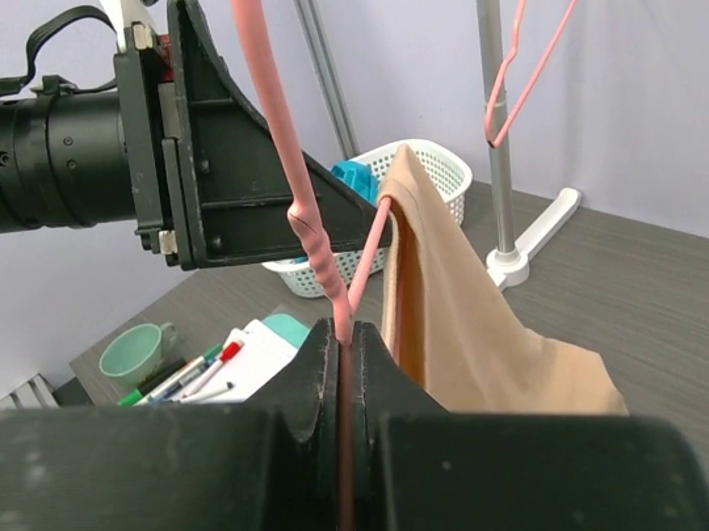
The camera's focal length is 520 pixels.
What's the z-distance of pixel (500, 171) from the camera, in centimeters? Roughly 61.0 centimeters
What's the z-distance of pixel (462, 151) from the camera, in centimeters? Roughly 91.1 centimeters
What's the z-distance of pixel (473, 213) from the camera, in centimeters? Roughly 85.0 centimeters
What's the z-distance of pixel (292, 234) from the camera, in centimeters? Roughly 20.9 centimeters
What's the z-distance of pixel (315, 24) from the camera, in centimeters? Roughly 95.8 centimeters
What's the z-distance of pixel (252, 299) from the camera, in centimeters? Roughly 83.4 centimeters
